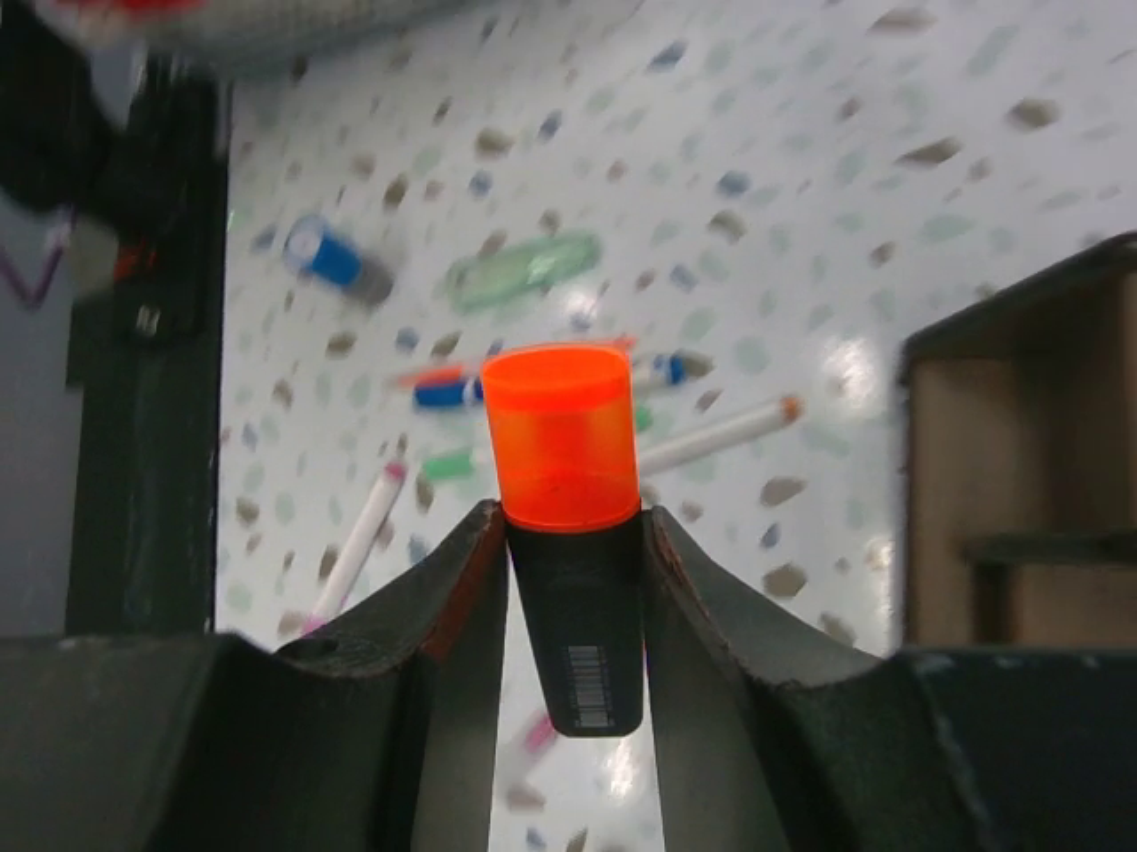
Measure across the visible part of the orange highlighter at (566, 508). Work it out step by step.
Real size ≈ 8.2 cm
Opposite edges: (553, 344), (585, 735)
Size in the image = √((585 - 553)² + (735 - 344)²) = 392 px
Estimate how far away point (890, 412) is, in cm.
31.0
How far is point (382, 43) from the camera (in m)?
0.452
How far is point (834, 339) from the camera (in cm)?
32.4
